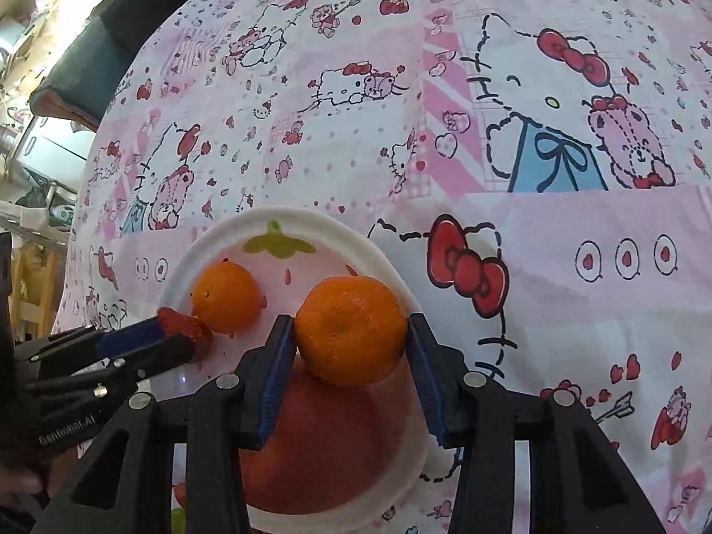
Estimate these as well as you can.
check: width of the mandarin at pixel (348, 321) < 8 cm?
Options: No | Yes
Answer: Yes
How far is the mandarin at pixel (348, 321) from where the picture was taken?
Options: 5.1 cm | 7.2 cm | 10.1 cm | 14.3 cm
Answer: 10.1 cm
